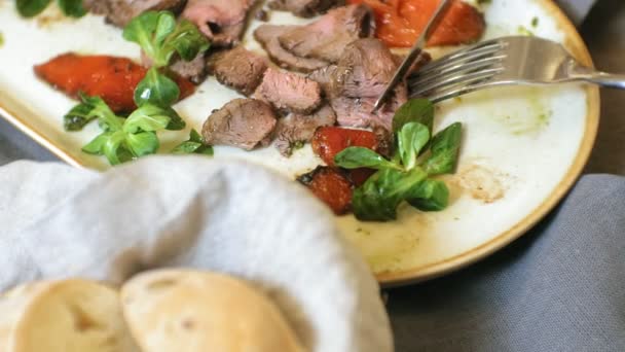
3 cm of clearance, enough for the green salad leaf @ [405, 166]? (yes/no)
No
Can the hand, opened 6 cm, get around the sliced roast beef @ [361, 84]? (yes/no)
Yes
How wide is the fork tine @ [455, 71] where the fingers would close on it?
About 0.4 cm
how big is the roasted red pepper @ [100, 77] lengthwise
About 7.7 cm
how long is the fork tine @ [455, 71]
About 4.5 cm
